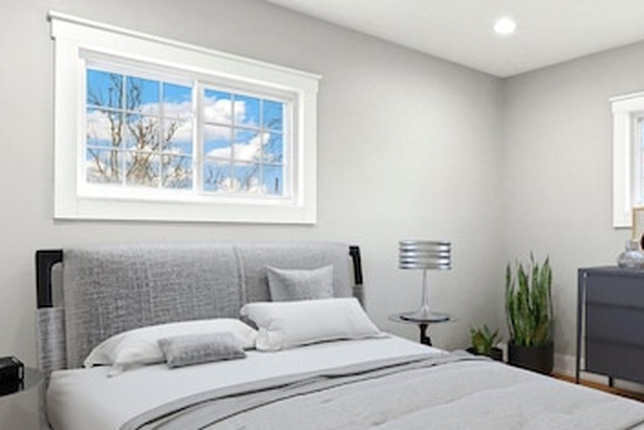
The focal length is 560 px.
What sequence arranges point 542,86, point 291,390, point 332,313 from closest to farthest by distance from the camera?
point 291,390 < point 332,313 < point 542,86

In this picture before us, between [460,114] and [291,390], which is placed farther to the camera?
[460,114]

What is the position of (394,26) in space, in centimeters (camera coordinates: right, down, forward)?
(53, -133, 399)

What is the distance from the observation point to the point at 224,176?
3699 mm

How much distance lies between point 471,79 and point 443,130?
61 centimetres

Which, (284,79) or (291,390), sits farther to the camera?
(284,79)

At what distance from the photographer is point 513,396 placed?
6.31 feet

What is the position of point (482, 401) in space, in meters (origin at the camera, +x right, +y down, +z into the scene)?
(0.56, 0.65, 1.87)

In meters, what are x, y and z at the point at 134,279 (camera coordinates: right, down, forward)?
(-0.91, 0.32, 3.01)

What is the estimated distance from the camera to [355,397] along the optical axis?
1.97 meters

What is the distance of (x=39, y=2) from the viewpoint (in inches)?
120

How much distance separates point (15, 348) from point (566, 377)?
3728mm

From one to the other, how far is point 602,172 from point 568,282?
3.10ft

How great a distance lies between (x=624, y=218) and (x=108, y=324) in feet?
11.5

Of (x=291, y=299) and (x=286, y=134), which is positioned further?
(x=286, y=134)

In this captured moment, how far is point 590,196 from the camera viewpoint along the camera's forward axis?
13.9 ft

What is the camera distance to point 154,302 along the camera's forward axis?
3.03 metres

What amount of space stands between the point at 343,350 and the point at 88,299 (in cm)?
123

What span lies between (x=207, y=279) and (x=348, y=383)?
128cm

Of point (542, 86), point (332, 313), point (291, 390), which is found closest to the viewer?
point (291, 390)

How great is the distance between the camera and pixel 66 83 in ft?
10.1

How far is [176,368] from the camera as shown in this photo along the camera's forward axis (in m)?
2.58

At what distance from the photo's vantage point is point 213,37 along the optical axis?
140 inches
